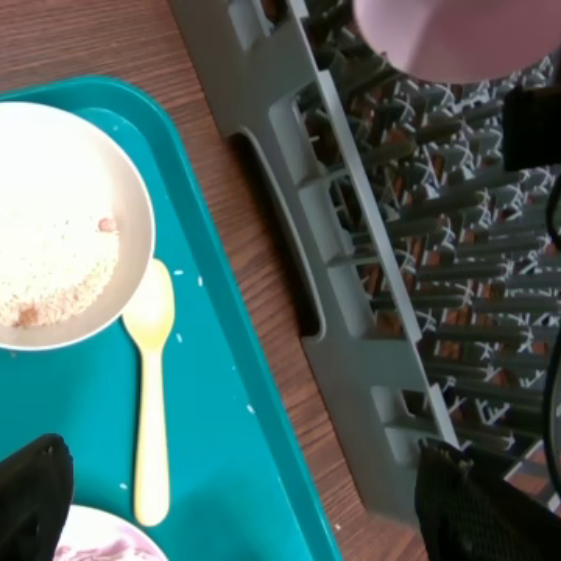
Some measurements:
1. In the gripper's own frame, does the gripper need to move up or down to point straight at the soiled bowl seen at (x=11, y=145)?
up
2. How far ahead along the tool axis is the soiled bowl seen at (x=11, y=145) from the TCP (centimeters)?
about 19.3 centimeters
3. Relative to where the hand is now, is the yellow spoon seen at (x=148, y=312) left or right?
left
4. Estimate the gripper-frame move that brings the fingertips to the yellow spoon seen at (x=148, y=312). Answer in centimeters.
5.9 centimeters to the left, 8.0 centimeters down, 19.7 centimeters forward
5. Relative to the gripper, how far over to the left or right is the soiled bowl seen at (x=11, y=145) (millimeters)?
121 millimeters to the left
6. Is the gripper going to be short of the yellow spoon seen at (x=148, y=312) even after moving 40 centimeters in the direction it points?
no
